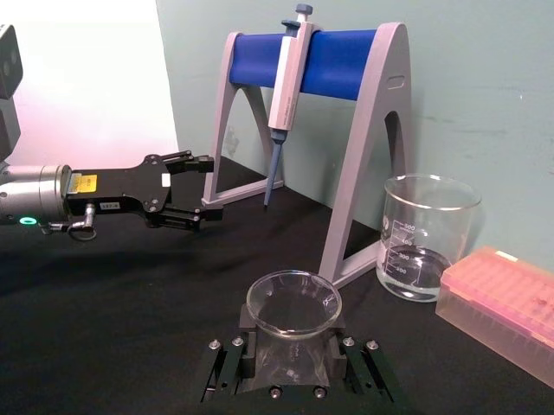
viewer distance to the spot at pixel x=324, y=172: 57.3 cm
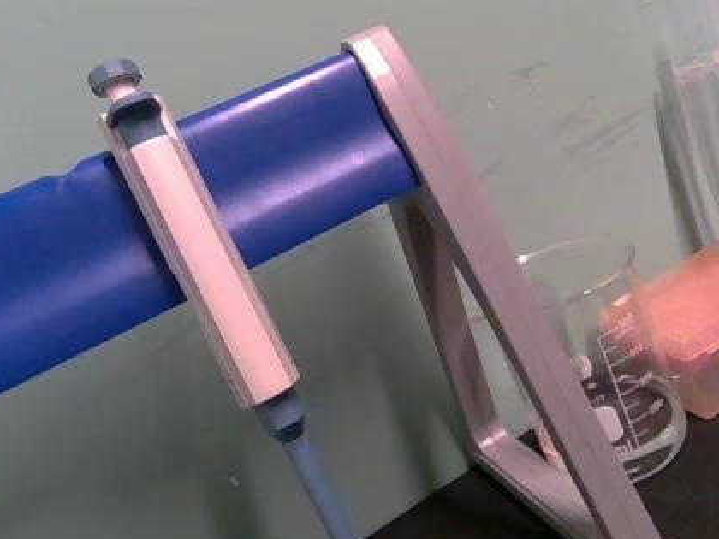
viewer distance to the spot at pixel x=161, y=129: 24.2 cm
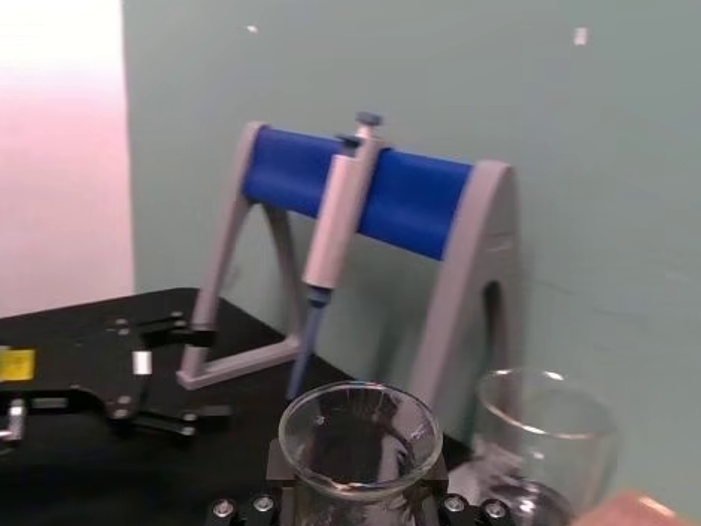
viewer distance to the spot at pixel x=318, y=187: 49.9 cm
